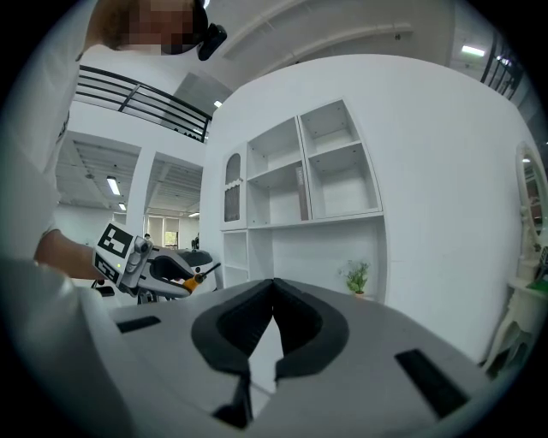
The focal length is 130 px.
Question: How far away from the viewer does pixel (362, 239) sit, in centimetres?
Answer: 60.6cm

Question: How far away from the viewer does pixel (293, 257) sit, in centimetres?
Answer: 83.8cm

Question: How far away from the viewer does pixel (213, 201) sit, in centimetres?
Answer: 154.4cm

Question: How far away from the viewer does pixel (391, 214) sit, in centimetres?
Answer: 52.1cm

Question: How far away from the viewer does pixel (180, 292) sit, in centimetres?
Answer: 18.7cm

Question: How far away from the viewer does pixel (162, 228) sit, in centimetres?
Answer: 539.3cm

